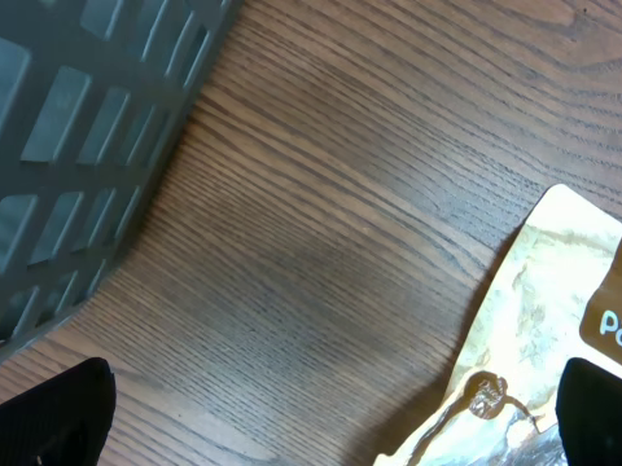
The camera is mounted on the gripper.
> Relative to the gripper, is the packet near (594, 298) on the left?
No.
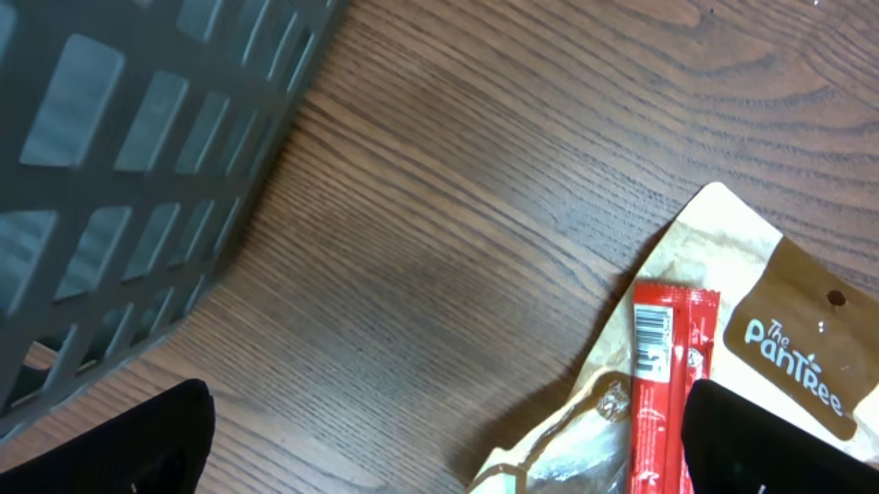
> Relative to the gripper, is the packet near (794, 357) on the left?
No.
